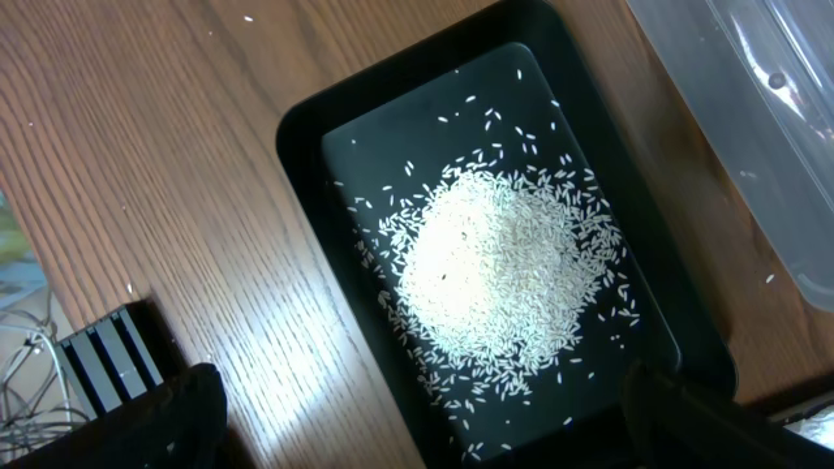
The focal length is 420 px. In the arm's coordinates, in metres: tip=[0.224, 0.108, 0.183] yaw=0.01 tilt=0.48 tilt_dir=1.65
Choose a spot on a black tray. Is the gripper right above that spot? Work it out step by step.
Black tray: pixel (362, 128)
Where the gripper would land: (428, 291)
Offset right in the picture ≈ -0.046 m
Offset up in the picture ≈ 0.109 m
Picture right, in the arm's axes = (cos(yaw), sin(yaw)) = (cos(0.01), sin(0.01)) = (1.000, 0.010)
Picture up, in the arm's axes = (-sin(yaw), cos(yaw)) = (-0.010, 1.000)
Move = offset right * picture right + offset up * picture up = -0.046 * (1.000, 0.010) + 0.109 * (-0.010, 1.000) = (-0.047, 0.109) m
Goal = tip + move = (0.224, 0.108) + (-0.047, 0.109) = (0.177, 0.217) m
Distance to move = sqrt((-0.047)^2 + 0.109^2) = 0.119 m
Lined up (within 0.02 m)? 0.119 >= 0.02, so no
